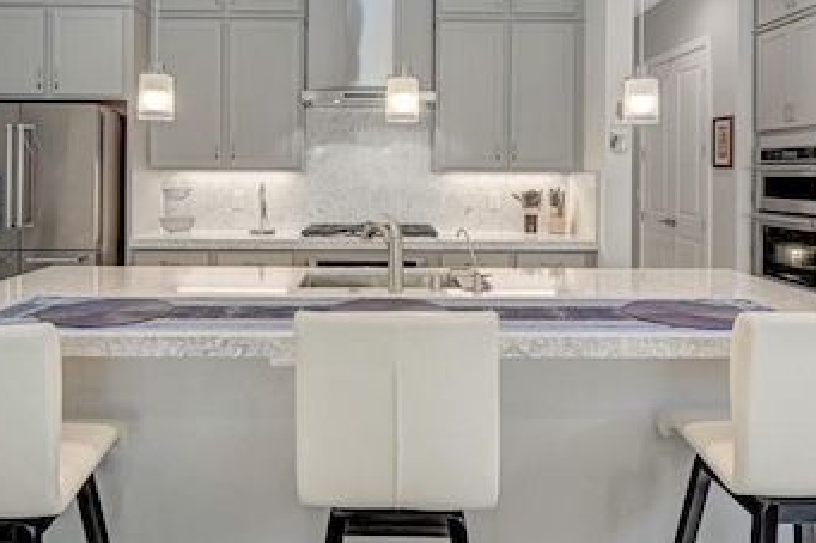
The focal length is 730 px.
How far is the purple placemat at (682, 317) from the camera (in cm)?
213.1
